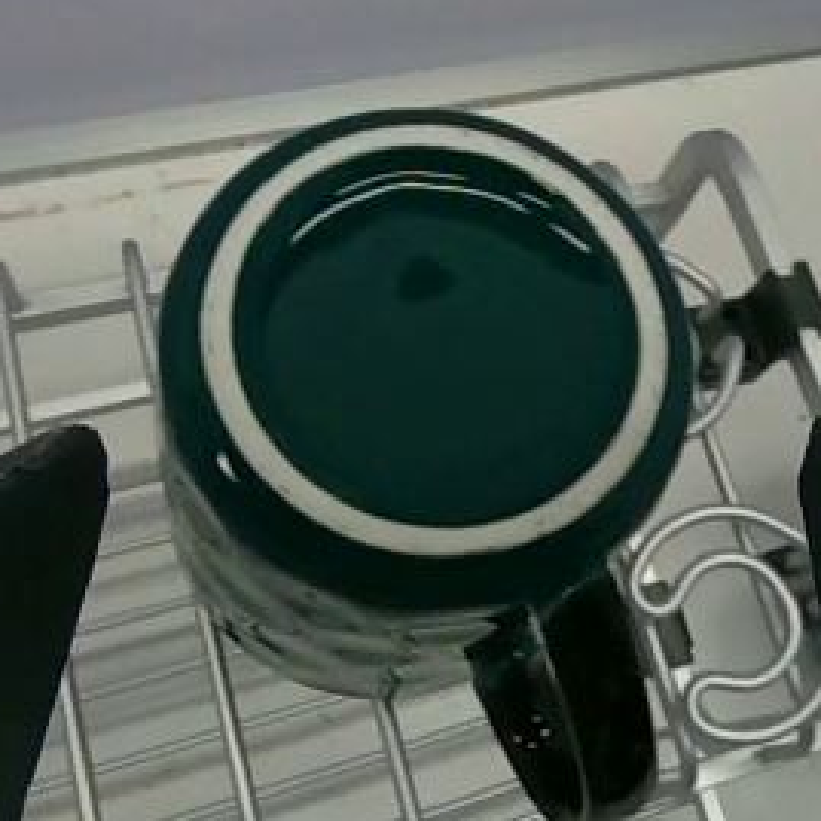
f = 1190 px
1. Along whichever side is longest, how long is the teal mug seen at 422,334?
about 10.5 centimeters
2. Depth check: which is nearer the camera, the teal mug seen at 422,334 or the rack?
the teal mug
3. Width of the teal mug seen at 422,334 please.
about 7.3 centimeters
